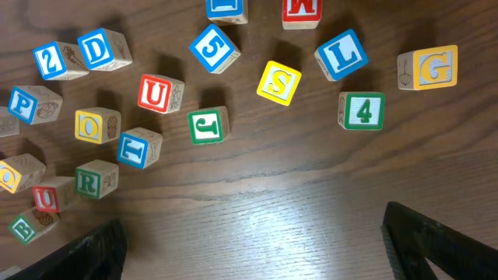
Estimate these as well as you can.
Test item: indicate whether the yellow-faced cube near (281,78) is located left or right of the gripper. I'm going with right.
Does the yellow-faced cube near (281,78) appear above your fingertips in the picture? Yes.
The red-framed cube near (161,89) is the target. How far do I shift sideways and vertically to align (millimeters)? Translate 78 millimetres to the left and 17 millimetres up.
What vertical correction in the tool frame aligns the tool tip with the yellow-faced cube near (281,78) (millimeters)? 30 millimetres up in the tool frame.
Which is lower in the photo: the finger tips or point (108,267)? In the photo, point (108,267) appears lower than the finger tips.
